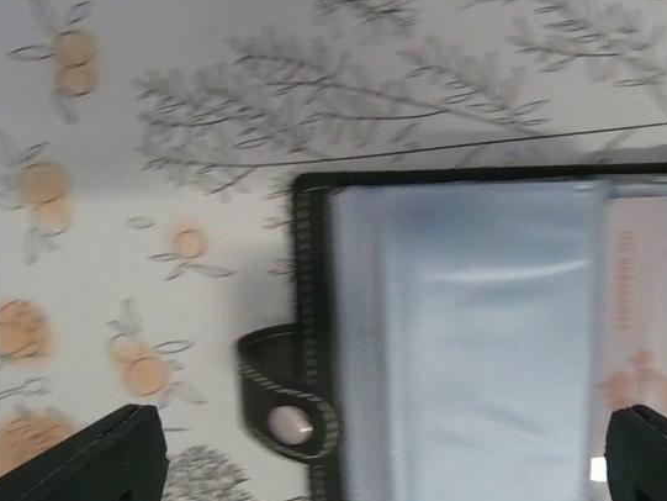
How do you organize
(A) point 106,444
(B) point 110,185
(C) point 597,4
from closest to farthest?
1. (A) point 106,444
2. (C) point 597,4
3. (B) point 110,185

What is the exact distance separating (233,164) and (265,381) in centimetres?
6.1

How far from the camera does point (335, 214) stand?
0.481 ft

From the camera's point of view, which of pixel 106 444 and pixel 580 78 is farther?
pixel 580 78

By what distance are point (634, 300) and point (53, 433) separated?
17.5 centimetres

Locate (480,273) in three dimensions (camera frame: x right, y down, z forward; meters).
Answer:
(0.041, 0.006, 0.145)

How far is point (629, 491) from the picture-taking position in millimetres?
87

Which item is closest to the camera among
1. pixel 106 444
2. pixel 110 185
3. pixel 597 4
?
pixel 106 444

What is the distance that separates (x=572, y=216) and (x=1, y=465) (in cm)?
18.4

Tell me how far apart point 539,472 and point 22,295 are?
15.5 centimetres

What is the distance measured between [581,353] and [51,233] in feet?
0.50

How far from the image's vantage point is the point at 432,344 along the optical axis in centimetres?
14.8

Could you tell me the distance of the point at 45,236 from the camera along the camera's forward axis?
0.15 metres

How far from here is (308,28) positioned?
13.8 centimetres

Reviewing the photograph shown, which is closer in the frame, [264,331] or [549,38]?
[549,38]

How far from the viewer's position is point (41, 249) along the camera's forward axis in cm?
15.6

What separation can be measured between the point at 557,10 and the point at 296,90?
71mm

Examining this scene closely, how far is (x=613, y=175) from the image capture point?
13.8 cm

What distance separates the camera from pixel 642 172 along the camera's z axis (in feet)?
0.45

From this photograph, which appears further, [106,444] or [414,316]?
[414,316]

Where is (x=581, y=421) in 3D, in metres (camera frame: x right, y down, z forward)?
(0.069, 0.048, 0.144)

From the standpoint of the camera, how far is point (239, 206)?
0.15 meters

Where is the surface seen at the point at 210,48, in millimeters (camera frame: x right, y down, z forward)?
(-32, -53, 141)
